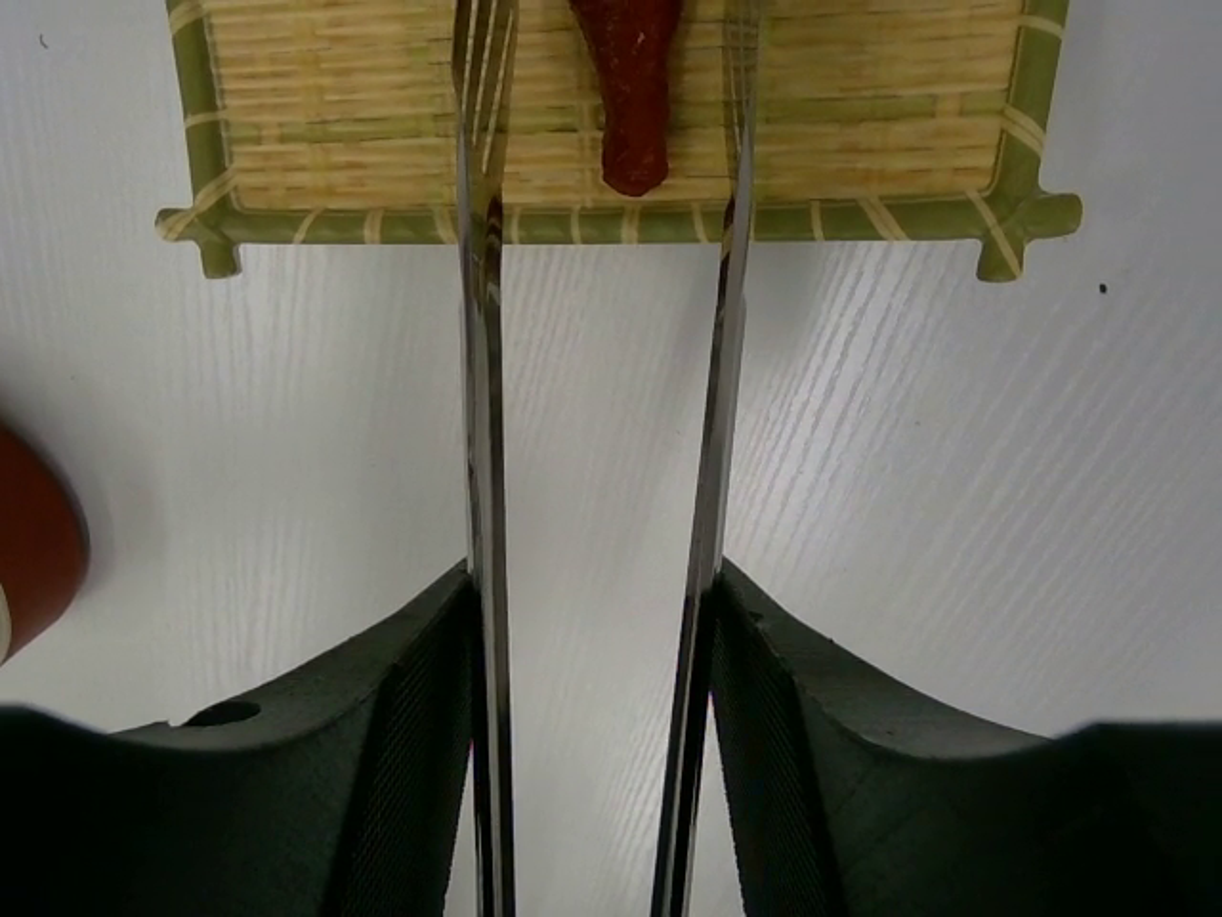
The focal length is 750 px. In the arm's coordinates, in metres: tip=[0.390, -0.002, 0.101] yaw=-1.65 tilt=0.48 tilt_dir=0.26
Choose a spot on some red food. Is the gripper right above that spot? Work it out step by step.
Red food: pixel (631, 33)
Where the gripper would land: (644, 417)
Offset right in the image: about -0.003 m
Offset up in the image: about 0.099 m
Image right, in the arm's axes = (cos(yaw), sin(yaw)) = (cos(-1.65), sin(-1.65)) = (-0.079, -0.997)
Image up, in the arm's axes = (-sin(yaw), cos(yaw)) = (0.997, -0.079)
Move = offset right * image right + offset up * image up = -0.003 * (-0.079, -0.997) + 0.099 * (0.997, -0.079) = (0.099, -0.005) m
Target = tip + move = (0.390, -0.002) + (0.099, -0.005) = (0.489, -0.007) m
Length of the move = sqrt(0.099^2 + (-0.005)^2) = 0.099 m
Lined up (within 0.02 m)? 0.099 >= 0.02, so no
